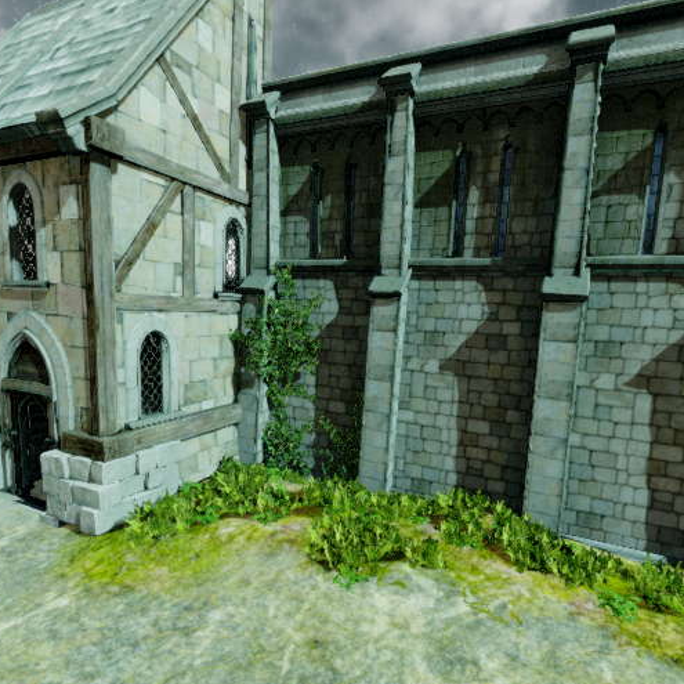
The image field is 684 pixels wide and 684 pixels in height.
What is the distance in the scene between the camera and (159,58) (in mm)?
9520

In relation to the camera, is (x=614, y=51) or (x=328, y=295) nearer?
(x=614, y=51)

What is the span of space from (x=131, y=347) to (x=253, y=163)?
5.85 m

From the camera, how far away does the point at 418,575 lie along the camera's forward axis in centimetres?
688

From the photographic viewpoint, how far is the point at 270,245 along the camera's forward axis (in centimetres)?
1188

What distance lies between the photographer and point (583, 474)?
8713 mm

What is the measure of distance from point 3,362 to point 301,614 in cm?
832

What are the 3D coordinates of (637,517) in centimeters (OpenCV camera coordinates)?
(580, 344, 825)

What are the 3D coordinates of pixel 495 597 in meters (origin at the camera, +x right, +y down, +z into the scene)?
(2.32, 3.86, 6.34)

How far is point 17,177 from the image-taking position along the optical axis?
924cm

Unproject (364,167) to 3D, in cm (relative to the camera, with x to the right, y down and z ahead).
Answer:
(56, -418, 1102)

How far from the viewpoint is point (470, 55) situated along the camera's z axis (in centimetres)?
975

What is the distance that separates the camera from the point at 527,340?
368 inches

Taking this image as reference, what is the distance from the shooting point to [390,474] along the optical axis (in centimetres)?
1033

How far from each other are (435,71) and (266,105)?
4113mm

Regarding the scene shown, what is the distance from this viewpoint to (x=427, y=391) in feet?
33.6

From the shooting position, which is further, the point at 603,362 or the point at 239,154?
the point at 239,154

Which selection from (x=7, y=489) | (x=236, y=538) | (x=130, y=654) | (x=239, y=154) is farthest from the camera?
(x=239, y=154)

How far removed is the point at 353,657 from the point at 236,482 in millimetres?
5353

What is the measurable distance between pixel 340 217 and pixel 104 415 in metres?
6.99

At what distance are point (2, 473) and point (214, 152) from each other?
8.88 metres

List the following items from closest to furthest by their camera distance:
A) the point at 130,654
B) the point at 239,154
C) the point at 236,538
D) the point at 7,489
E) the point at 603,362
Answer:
the point at 130,654, the point at 236,538, the point at 603,362, the point at 7,489, the point at 239,154

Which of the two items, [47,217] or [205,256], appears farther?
[205,256]
